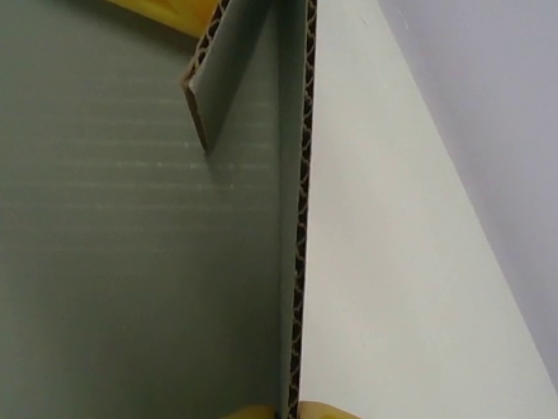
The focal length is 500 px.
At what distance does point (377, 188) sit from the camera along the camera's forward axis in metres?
0.34

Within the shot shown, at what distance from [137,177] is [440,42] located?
1.341 feet

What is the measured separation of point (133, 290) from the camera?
0.09 meters

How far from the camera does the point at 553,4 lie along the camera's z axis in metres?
0.38

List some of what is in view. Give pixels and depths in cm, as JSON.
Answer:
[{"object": "card", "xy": [61, 254], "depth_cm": 9.0}]

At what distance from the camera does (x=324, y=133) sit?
0.31 m

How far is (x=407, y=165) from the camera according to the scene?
0.38 meters

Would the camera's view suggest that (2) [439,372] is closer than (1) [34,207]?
No

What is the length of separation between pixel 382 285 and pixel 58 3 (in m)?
0.25

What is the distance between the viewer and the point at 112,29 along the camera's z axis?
99 mm

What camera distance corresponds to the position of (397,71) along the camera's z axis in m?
0.41

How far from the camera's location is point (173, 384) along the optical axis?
9.0cm

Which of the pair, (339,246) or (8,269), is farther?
(339,246)

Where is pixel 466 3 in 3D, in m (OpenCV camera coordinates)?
(0.155, -0.170, 0.418)

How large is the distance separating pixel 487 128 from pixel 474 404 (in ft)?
0.78

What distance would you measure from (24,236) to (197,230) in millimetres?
31

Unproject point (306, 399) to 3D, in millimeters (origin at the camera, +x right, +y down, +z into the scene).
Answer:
(13, 90, 229)
